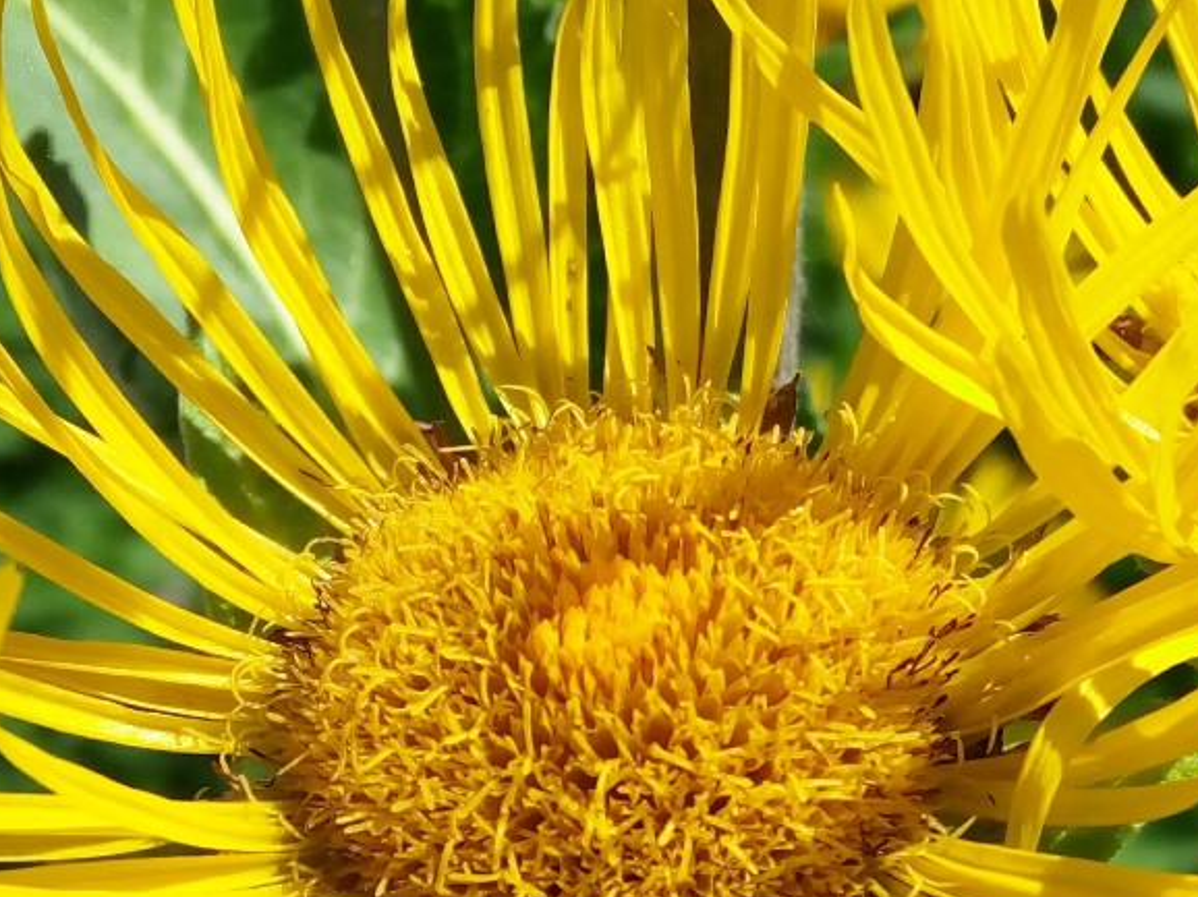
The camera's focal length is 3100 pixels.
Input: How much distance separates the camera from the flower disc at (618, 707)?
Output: 16.5 centimetres
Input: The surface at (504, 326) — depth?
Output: 18.4 centimetres
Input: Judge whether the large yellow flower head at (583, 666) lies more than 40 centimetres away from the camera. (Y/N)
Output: N
